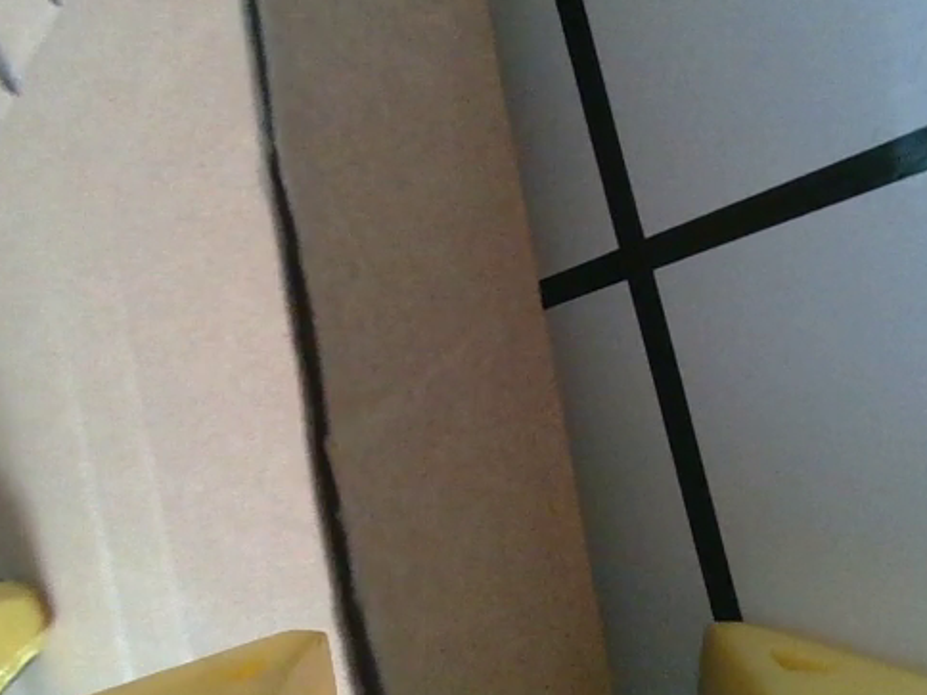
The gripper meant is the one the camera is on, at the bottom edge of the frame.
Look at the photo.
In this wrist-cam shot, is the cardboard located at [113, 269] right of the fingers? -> no
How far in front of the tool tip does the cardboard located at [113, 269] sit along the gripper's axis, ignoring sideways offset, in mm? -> About 126 mm along the axis.
